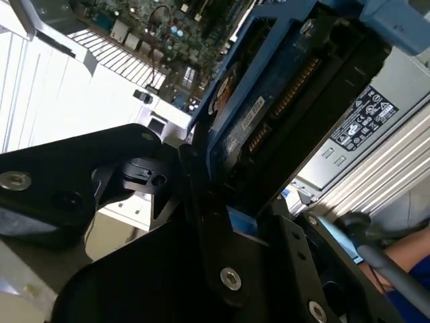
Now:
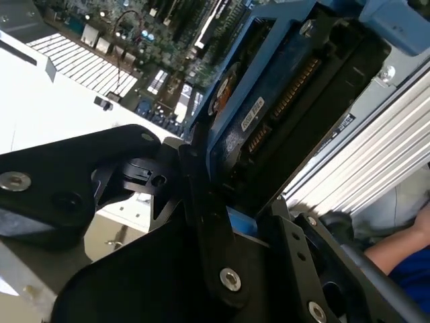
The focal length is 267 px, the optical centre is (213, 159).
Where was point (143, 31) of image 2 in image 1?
[172, 28]
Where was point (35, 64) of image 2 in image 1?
[73, 56]
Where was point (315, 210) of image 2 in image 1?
[334, 210]
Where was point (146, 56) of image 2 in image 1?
[173, 53]
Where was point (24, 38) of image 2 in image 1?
[63, 30]
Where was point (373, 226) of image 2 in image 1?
[386, 228]
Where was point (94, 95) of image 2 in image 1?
[134, 88]
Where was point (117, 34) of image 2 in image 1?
[146, 30]
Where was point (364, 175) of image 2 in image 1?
[384, 174]
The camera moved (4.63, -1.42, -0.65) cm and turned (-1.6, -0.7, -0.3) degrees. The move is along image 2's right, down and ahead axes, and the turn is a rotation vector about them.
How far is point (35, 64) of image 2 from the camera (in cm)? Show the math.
Same point in image 1: (73, 56)
Lens distortion: small
Corrected for the turn = (73, 56) rotated by (1.6, 0.7, 0.3) degrees = (76, 47)
Parallax in x = 76 − 35 = 41 px
Pixels from centre = 76 − 213 = -137 px
Depth = (focal length × move right − pixels from centre × move ahead) / parallax = (267 × 4.63 − (-137) × (-0.65)) / 41 = (1236.21 − 89.05) / 41 = 1147.16 / 41 = 28.0 cm
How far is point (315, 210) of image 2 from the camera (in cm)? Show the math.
Same point in image 1: (334, 210)
Lens distortion: small
Corrected for the turn = (334, 210) rotated by (1.6, 0.7, 0.3) degrees = (337, 203)
Parallax in x = 337 − 315 = 22 px
Pixels from centre = 337 − 213 = 124 px
Depth = (focal length × move right − pixels from centre × move ahead) / parallax = (267 × 4.63 − 124 × (-0.65)) / 22 = (1236.21 − (-80.6)) / 22 = 1316.81 / 22 = 59.9 cm
